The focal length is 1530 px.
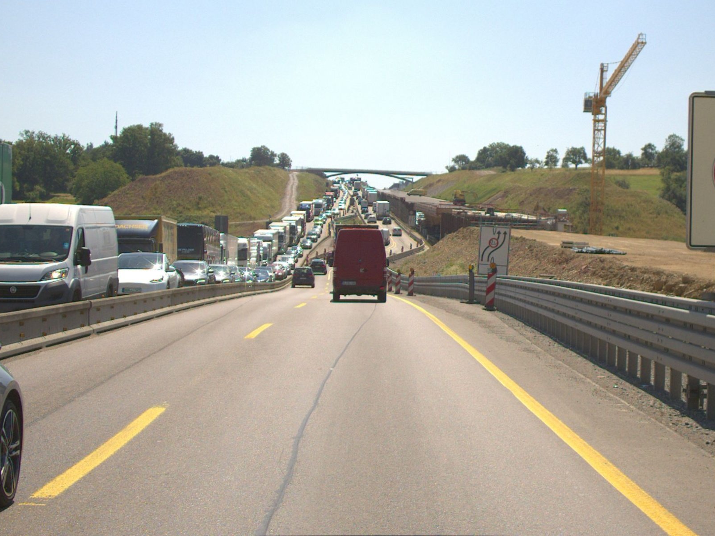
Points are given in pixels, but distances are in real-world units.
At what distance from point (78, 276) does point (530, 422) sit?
16.8m

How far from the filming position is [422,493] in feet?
31.9

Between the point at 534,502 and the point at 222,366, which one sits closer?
the point at 534,502

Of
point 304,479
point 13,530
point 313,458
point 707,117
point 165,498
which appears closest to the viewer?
point 13,530

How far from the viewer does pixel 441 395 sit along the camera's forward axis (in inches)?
646

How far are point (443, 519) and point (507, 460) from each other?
8.72ft

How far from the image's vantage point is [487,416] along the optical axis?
14435 millimetres

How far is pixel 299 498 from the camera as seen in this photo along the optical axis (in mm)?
9550

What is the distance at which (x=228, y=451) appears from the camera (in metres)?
11.7

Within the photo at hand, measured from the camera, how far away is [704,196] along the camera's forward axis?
15.7 meters

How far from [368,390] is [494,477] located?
20.9 feet

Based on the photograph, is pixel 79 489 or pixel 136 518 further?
pixel 79 489

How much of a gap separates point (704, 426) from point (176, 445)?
539 centimetres

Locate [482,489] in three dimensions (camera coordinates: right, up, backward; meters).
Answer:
(0.82, -1.44, -10.01)

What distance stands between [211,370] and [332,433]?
6.65 meters

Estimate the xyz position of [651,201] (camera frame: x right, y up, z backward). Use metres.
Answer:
(3.05, 0.68, -15.81)

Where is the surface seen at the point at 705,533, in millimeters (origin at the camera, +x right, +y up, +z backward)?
(1943, -1477, -8541)

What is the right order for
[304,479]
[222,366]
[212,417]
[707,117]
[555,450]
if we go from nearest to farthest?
[304,479], [555,450], [212,417], [707,117], [222,366]

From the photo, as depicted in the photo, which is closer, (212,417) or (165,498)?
(165,498)

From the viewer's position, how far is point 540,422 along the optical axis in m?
14.0

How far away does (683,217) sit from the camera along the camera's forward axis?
50.8ft

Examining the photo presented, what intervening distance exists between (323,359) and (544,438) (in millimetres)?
8944

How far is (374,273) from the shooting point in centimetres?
5411
